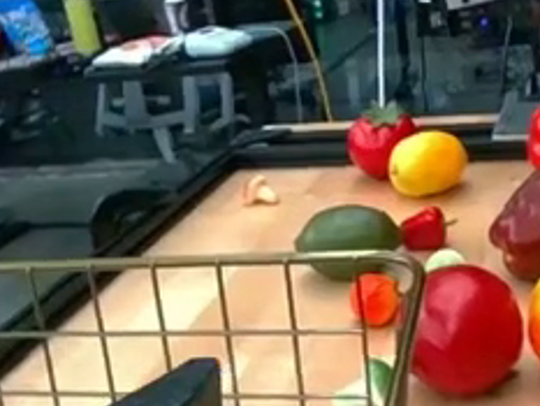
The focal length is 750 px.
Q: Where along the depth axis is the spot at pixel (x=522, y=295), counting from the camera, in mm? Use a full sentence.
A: The spot at pixel (x=522, y=295) appears at a camera distance of 477 mm.
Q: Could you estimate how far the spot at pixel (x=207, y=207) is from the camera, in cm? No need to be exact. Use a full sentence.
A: The spot at pixel (x=207, y=207) appears at a camera distance of 74 cm.
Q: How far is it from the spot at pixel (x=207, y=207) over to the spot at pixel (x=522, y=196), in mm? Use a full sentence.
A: The actual distance between the spot at pixel (x=207, y=207) and the spot at pixel (x=522, y=196) is close to 339 mm.
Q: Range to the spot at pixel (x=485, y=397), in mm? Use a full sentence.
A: The z-distance from the camera to the spot at pixel (x=485, y=397) is 384 mm.
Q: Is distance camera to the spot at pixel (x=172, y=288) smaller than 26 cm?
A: No
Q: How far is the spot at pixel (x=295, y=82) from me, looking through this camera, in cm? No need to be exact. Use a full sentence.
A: The range from the camera to the spot at pixel (x=295, y=82) is 306 cm.
